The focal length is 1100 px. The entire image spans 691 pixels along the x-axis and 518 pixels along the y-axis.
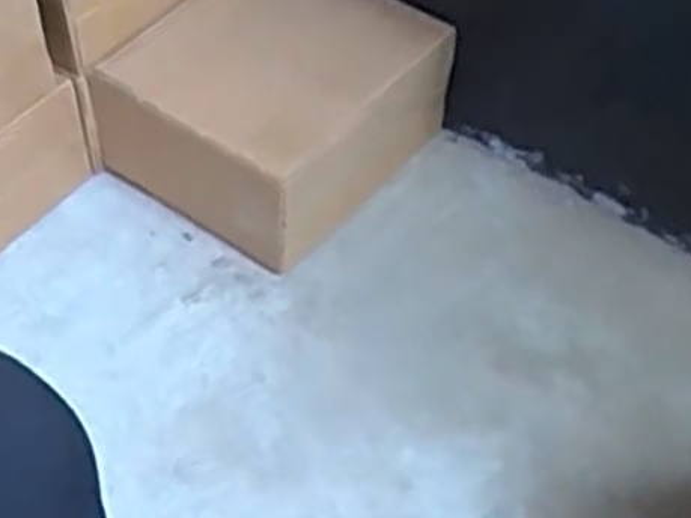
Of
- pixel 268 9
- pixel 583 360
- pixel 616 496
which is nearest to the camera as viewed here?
pixel 616 496

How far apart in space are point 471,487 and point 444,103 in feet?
1.343

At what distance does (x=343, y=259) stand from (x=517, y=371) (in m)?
0.192

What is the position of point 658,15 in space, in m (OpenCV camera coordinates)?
(0.268, -0.208, 1.007)

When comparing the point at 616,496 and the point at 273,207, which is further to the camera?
the point at 273,207

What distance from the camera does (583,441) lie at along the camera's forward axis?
92.1cm

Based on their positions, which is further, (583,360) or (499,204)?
(499,204)

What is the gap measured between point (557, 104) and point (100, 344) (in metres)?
0.488

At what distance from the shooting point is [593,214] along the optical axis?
1.076 metres

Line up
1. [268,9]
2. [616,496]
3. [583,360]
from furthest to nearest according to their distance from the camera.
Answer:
[268,9] → [583,360] → [616,496]

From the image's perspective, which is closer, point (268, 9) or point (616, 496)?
point (616, 496)

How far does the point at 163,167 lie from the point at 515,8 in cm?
35.3

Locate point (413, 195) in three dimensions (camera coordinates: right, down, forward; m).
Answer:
(0.065, -0.061, 1.100)

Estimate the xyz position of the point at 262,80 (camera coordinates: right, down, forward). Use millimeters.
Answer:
(-77, -162, 1027)

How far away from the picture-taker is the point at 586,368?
0.971m

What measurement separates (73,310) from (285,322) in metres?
0.193

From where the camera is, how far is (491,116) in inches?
44.31

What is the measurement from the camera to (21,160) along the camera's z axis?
3.316ft

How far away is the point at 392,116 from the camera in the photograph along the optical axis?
1.049m

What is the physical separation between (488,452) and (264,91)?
381 mm

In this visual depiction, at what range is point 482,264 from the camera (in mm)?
1047

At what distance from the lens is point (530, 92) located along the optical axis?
1095 millimetres

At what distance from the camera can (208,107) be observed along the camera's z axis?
1.003 metres
